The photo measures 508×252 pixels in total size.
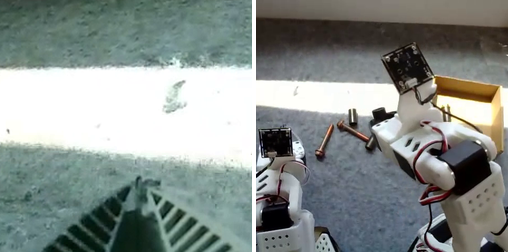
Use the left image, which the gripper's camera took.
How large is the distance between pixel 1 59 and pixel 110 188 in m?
0.145

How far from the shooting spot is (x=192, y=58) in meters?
0.317

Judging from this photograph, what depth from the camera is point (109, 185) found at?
10.41 inches

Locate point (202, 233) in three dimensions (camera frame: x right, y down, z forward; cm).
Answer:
(1.6, 2.3, 10.7)

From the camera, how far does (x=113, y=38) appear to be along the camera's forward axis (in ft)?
1.139

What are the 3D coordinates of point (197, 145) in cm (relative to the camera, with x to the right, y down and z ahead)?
(3.9, 1.1, 26.9)

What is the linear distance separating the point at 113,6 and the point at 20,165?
14.8 cm

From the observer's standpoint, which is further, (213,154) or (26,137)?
(26,137)

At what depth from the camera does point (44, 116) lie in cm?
30.9

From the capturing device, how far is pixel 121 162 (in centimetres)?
27.3

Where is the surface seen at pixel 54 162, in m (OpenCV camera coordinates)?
(-0.039, 0.020, 0.283)

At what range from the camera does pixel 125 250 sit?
117mm

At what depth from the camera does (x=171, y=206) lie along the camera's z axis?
4.71 inches

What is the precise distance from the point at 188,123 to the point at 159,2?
0.122 m

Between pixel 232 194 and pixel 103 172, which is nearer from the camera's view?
pixel 232 194

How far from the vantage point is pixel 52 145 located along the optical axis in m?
0.292

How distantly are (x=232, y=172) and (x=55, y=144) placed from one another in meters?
0.103

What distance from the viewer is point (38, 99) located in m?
0.320

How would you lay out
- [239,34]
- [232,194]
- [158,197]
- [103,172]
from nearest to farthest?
[158,197] → [232,194] → [103,172] → [239,34]

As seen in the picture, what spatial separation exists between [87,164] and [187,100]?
69mm

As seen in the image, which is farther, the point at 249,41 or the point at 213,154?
the point at 249,41

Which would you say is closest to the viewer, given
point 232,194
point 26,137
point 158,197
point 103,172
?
point 158,197
